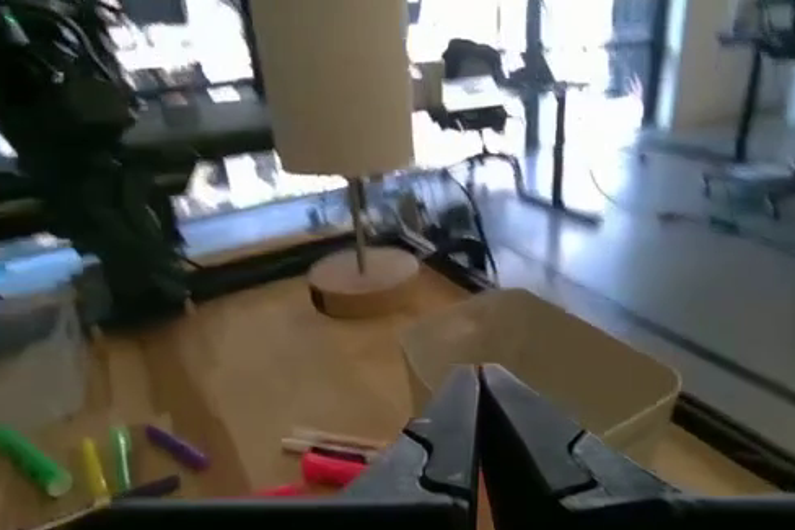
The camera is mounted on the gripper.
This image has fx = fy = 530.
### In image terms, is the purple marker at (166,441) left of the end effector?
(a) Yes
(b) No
a

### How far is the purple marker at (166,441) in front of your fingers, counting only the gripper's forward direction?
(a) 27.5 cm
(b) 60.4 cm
a

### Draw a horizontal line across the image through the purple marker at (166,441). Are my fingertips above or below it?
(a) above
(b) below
a

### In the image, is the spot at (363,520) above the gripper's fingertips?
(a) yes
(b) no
b

